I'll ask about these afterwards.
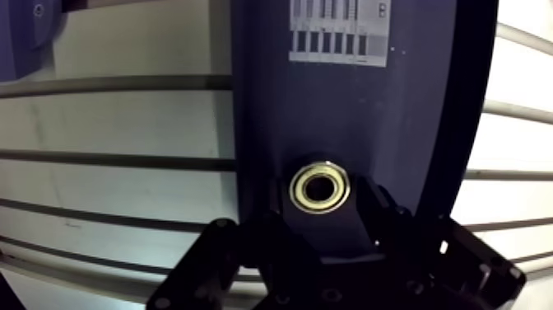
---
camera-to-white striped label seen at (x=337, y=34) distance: 14.3 centimeters
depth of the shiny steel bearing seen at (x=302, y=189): 17.3 centimeters
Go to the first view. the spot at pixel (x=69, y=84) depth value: 16.7 centimeters
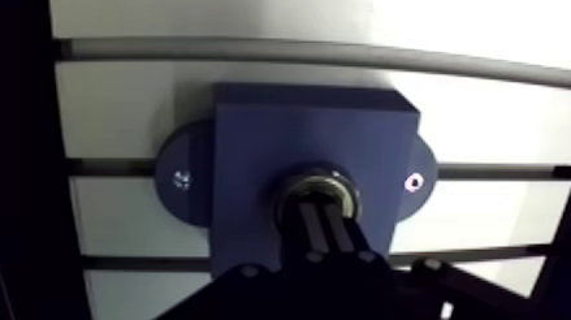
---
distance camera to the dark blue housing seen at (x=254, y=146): 17.4 centimeters
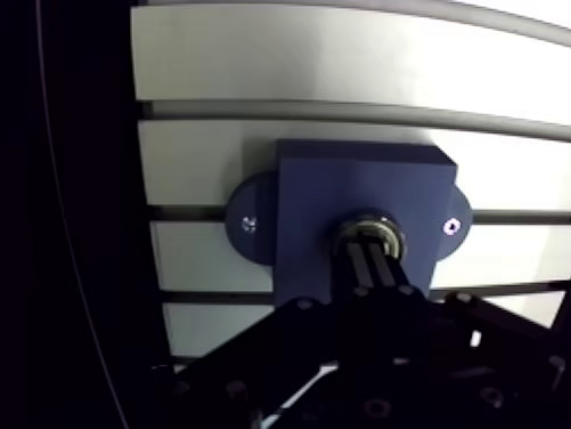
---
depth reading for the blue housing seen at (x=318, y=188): 17.4 centimeters
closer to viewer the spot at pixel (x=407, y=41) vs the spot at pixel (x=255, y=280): the spot at pixel (x=407, y=41)
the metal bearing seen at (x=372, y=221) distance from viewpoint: 17.5 centimeters
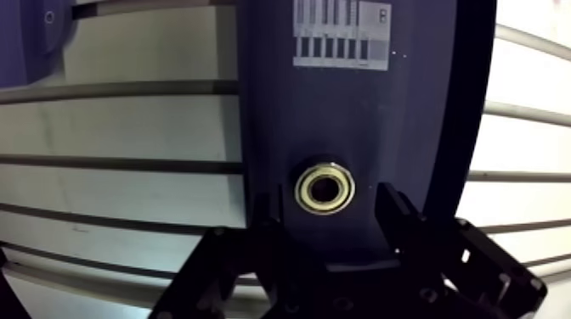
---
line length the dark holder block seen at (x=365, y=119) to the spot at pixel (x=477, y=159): 9.2 centimeters
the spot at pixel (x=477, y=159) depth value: 19.0 centimeters
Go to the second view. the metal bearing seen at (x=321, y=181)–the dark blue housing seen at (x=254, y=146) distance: 2.7 centimeters
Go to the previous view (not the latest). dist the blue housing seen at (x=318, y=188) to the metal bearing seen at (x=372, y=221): 2.5 centimeters
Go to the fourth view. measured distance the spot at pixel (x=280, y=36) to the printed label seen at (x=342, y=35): 3.1 centimeters
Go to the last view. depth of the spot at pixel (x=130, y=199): 21.0 centimeters
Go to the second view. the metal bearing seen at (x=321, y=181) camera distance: 17.6 centimeters
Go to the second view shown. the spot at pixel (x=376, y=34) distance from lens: 18.9 centimeters
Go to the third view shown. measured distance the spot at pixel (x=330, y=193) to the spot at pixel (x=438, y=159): 4.9 centimeters
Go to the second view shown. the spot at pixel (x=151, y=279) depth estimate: 22.5 centimeters
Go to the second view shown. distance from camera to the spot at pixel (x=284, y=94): 18.0 centimeters
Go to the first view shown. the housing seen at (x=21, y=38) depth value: 13.0 centimeters
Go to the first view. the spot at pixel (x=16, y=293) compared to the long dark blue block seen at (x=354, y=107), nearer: the long dark blue block seen at (x=354, y=107)
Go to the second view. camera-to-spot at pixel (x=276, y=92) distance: 18.3 centimeters
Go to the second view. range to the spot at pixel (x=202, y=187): 19.2 centimeters
